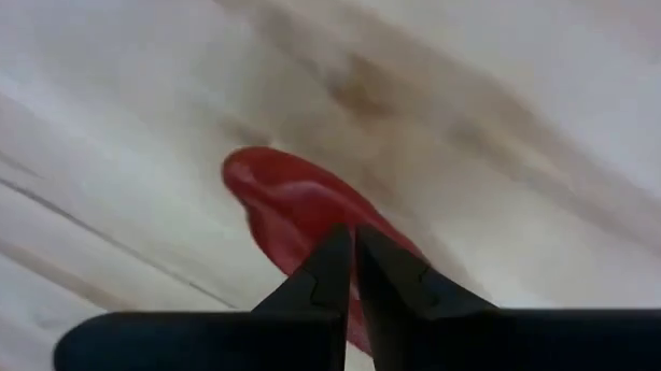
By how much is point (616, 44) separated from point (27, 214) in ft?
0.814

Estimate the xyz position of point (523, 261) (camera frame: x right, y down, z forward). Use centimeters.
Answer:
(7.8, 3.1, 14.1)

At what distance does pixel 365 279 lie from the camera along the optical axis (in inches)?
3.50

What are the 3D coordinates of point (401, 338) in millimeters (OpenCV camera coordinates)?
(13, 28, 65)

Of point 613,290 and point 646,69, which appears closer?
point 646,69

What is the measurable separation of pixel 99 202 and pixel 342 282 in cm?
13.9

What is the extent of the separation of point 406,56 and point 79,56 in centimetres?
12.4

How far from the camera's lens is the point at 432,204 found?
0.449 feet

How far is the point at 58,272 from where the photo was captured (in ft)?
0.575

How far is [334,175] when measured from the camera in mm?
135

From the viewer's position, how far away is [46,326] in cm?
19.1

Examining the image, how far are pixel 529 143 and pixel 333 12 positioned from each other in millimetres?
82

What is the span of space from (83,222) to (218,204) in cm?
7.0

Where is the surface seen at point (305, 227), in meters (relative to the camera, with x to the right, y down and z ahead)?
(-0.010, 0.016, 0.134)

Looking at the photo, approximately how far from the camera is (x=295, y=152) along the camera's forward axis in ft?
0.445

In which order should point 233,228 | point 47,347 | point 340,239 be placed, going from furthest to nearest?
point 47,347
point 233,228
point 340,239

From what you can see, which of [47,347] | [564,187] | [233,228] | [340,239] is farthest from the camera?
[47,347]

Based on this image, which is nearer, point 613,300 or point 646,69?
point 646,69

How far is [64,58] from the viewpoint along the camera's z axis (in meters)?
0.133

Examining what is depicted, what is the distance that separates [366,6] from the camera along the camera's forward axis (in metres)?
0.114

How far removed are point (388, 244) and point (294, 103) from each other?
2.62 inches

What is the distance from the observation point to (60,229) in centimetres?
16.5

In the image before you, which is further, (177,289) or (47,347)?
(47,347)
